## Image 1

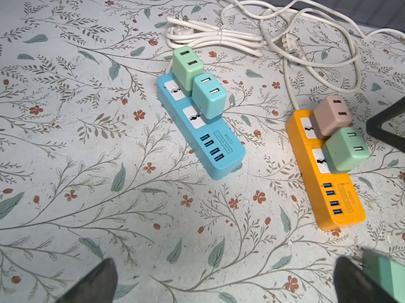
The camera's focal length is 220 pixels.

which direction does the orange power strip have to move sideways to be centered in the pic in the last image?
left
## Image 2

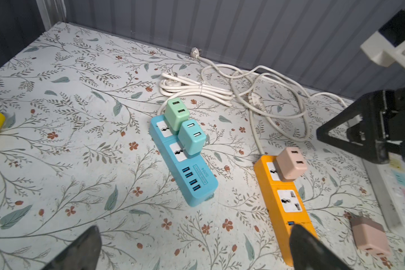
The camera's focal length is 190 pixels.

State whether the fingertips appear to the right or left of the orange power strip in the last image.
left
